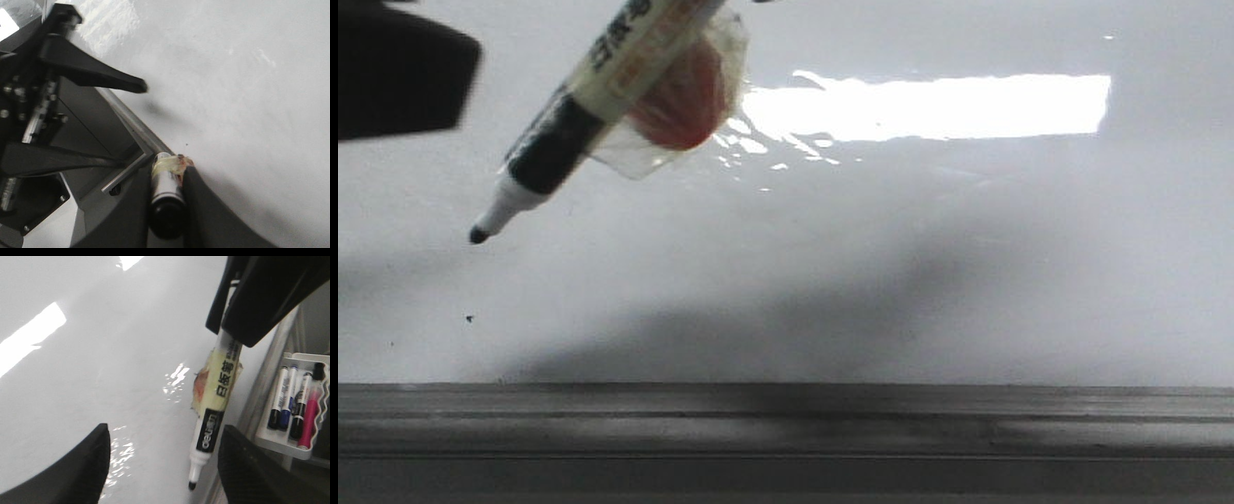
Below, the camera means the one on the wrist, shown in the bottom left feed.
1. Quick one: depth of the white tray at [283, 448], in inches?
About 15.4 in.
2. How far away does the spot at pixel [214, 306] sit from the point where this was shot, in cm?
About 17.9 cm.
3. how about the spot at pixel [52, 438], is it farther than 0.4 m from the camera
No.
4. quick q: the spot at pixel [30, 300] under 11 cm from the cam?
No.
